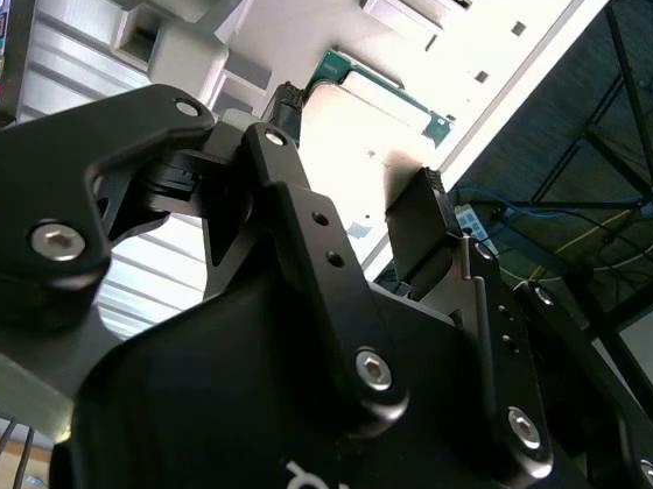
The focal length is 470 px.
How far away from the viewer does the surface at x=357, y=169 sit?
0.152 meters

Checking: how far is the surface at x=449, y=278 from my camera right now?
0.121 meters

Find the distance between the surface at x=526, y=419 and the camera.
0.078 meters

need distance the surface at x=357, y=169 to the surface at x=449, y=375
0.082 meters

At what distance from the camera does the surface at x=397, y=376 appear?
0.070 meters

